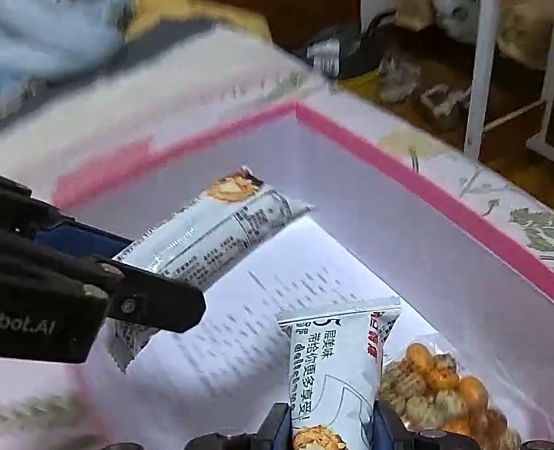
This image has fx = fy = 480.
quick check: point <370, 63> or point <94, 223> closer to cam?
A: point <370, 63>
B: point <94, 223>
B

Which of the two, point <311, 141> or point <439, 23>, is further from the camera?
A: point <439, 23>
B: point <311, 141>
A

Work out how far point <324, 262> is from the camera's viewpoint.
A: 19.2 cm
B: 37.7 cm
C: 5.0 cm
D: 9.8 cm
B

Tell me the distance from the viewpoint to point <316, 50>.
A: 64.2 cm
B: 110.2 cm
C: 37.3 cm
B

What's the range from the camera to point <409, 119>?
A: 138.8 cm
B: 257.8 cm
A

Could you tell me how far apart point <94, 223> and point <439, 23> really are?
A: 92.1 cm
B: 150.8 cm
B

Taking depth into account, what's the distance between point <370, 63> and point <311, 141>?
A: 84.1 cm
B: 177.9 cm
A

